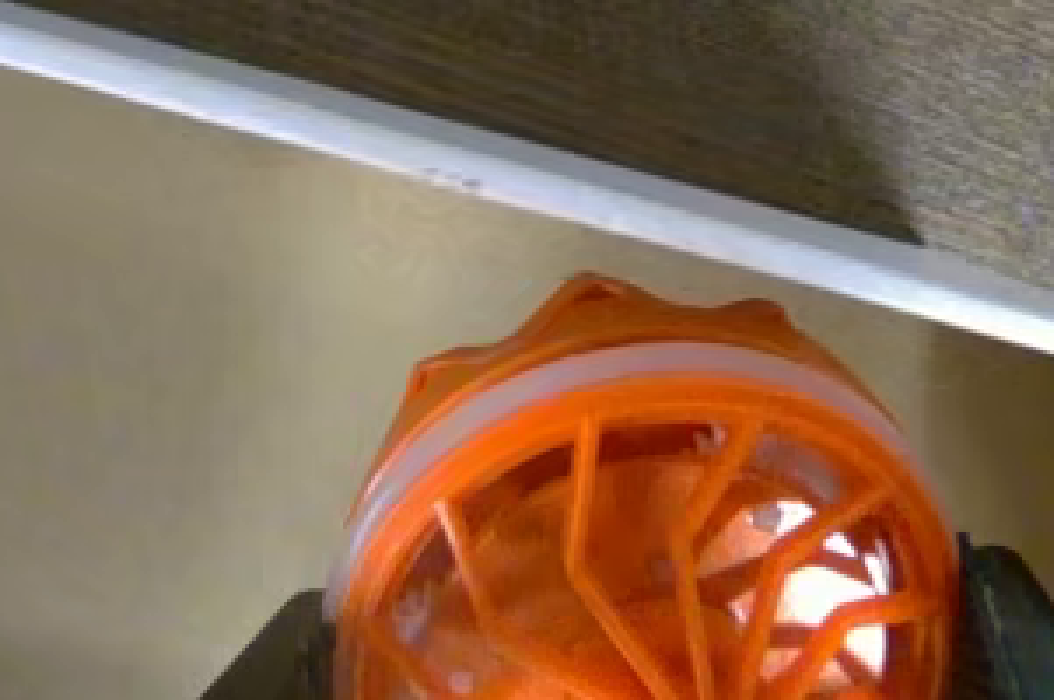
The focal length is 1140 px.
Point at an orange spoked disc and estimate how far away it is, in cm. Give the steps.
Pixel: (639, 600)
Opposite edges: (337, 572), (954, 572)
Apparent span = 954 - 337 = 617 px
Actual span ≈ 4.8 cm
Distance from the camera = focal length * actual span / apparent span = 1140 * 4.8 / 617 = 8.9 cm
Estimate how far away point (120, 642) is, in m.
0.184
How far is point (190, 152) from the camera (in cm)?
17.5
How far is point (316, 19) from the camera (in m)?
0.175
